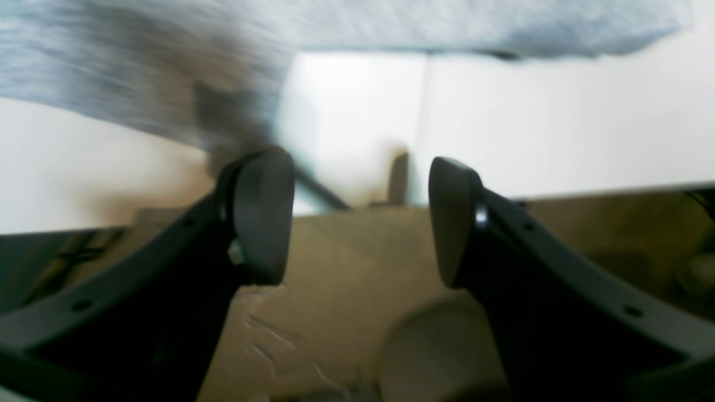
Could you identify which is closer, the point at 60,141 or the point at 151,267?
the point at 151,267

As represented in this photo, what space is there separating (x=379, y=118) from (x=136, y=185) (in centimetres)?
9.6

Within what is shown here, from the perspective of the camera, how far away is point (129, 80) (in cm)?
9.6

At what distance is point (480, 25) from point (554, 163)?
0.287 ft

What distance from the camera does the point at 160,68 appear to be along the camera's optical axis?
0.096 m

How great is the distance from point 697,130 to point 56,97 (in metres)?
0.300

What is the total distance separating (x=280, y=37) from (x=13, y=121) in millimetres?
89

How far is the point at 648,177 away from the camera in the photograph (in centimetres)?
18.3

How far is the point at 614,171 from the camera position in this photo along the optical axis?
0.173m

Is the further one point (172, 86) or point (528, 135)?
point (528, 135)

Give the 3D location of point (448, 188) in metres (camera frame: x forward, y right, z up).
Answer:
(0.094, 0.027, 0.004)

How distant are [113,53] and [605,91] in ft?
0.649

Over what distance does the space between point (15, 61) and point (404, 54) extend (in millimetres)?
121

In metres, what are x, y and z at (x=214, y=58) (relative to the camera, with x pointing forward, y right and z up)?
(0.099, -0.047, 0.046)

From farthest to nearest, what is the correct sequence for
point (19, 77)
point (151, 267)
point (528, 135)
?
point (528, 135) → point (19, 77) → point (151, 267)

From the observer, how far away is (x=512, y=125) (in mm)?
141

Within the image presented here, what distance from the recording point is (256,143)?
0.116m

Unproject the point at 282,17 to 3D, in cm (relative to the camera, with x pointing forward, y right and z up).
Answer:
(9.7, -2.4, 5.8)

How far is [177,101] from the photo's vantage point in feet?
0.337

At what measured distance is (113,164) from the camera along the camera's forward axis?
10.8cm

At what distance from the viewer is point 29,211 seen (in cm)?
11.0

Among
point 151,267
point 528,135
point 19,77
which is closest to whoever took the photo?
point 151,267
